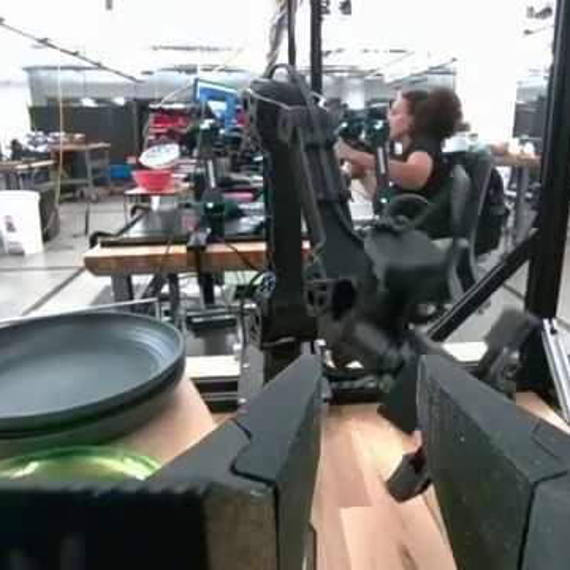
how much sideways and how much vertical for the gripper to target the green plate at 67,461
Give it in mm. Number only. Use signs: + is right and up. (-183, -164)
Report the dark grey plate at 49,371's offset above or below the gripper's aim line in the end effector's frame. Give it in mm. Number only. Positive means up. -158
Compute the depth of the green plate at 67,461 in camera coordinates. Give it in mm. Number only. 333
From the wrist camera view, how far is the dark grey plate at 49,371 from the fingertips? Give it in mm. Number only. 412
